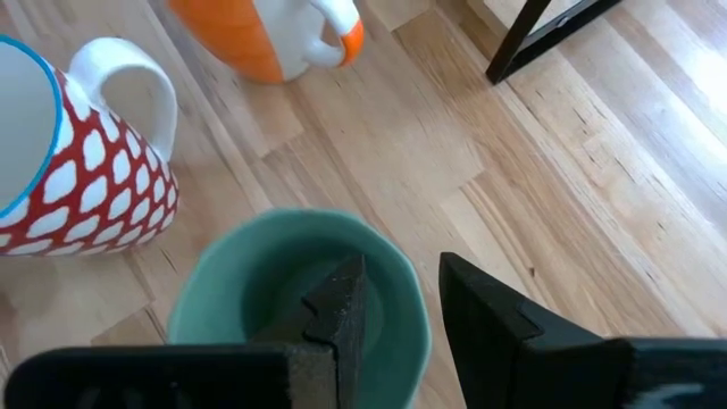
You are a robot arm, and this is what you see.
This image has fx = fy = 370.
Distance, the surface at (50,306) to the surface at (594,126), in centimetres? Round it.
~36 cm.
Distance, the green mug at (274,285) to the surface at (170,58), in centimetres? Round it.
~18 cm.
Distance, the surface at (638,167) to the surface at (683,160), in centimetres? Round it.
~3 cm.
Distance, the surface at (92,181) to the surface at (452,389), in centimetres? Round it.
~21 cm.
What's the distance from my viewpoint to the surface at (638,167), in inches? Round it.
~9 in.
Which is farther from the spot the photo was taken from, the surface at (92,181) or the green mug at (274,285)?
The green mug at (274,285).
